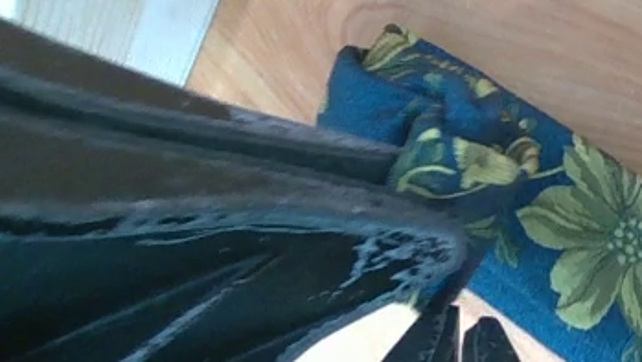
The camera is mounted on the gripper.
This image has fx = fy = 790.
- Not the pixel distance, the real one: how far is the point at (48, 215) from the point at (170, 33) in millimeters?
- 134 mm or so.
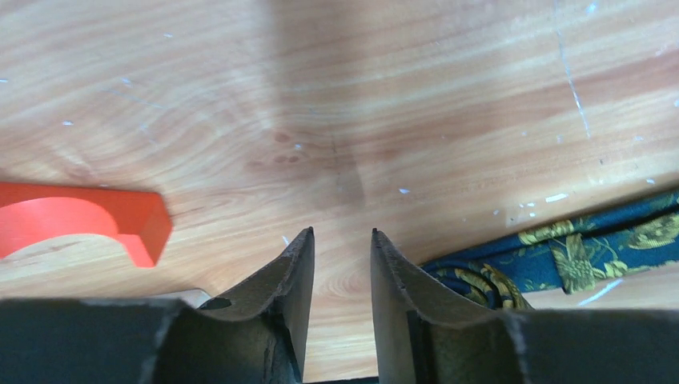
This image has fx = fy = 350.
- Not the pixel distance, the real one: how far is the point at (251, 250) from the point at (564, 73) in millimeters?
- 161 mm or so.
